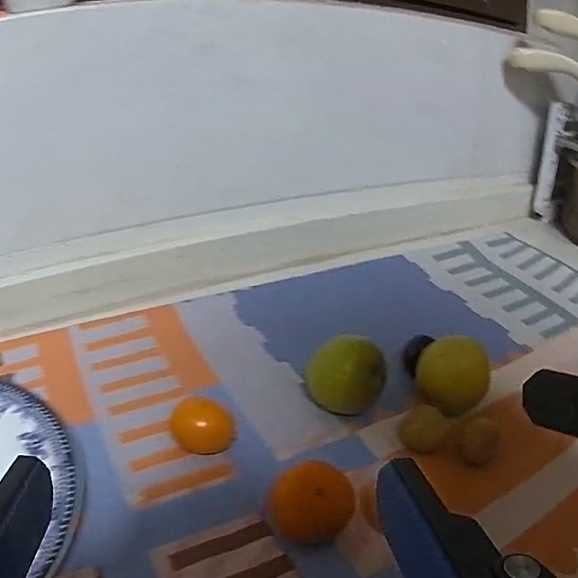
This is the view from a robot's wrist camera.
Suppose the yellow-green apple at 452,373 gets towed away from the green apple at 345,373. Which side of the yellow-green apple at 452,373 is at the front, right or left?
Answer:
Right
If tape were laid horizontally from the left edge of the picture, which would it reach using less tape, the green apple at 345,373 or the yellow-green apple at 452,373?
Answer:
The green apple
